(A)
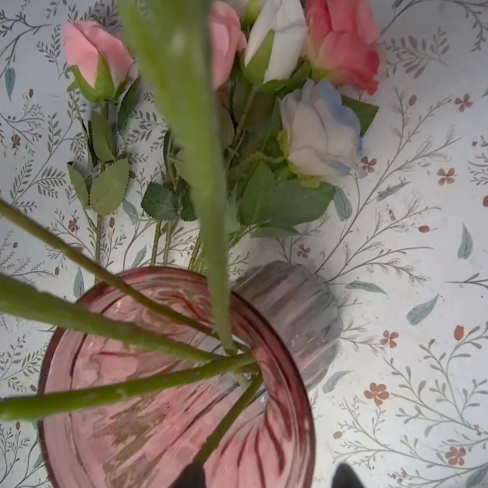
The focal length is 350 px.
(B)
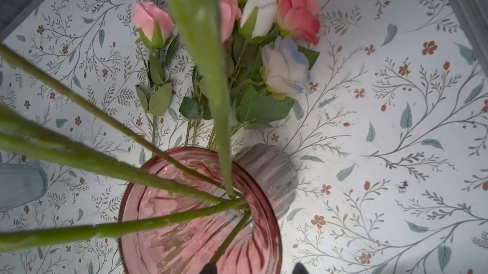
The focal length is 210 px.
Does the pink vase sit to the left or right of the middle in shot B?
left
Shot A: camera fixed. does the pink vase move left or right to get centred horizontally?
right
